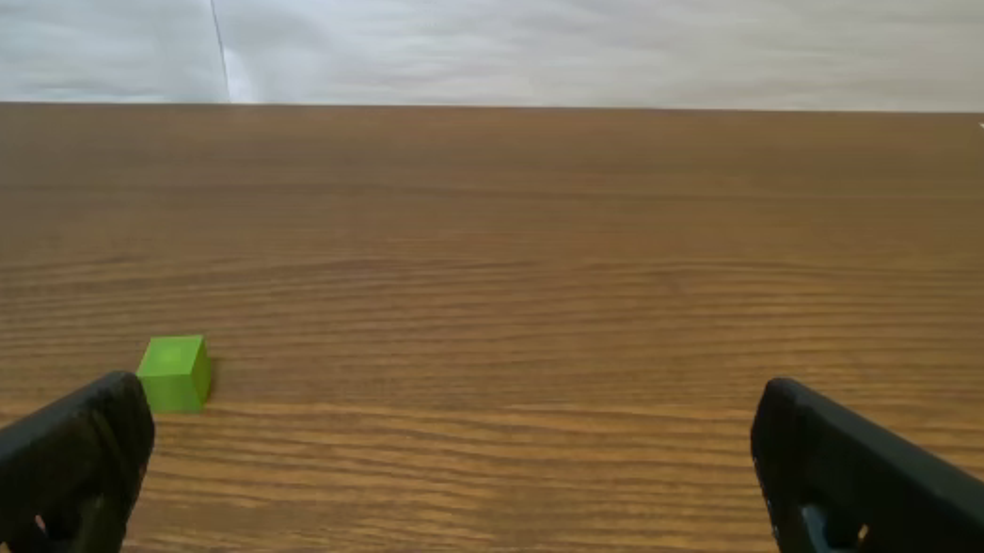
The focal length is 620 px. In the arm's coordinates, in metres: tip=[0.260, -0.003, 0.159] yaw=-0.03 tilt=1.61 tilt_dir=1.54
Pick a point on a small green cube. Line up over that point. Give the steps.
Small green cube: pixel (174, 371)
Where the gripper would land: below the image
Error right in the image ~ -0.143 m
Error up in the image ~ 0.135 m
Image right, in the arm's axes = (cos(yaw), sin(yaw)) = (cos(-0.03), sin(-0.03)) = (1.000, -0.030)
Image up, in the arm's axes = (-sin(yaw), cos(yaw)) = (0.030, 1.000)
Move = error right * image right + error up * image up = -0.143 * (1.000, -0.030) + 0.135 * (0.030, 1.000) = (-0.139, 0.139) m
Goal = tip + move = (0.260, -0.003) + (-0.139, 0.139) = (0.121, 0.136) m
Length of the move = sqrt((-0.139)**2 + 0.139**2) = 0.197 m
Lined up before the move (within 0.02 m)? 0.197 >= 0.02, so no
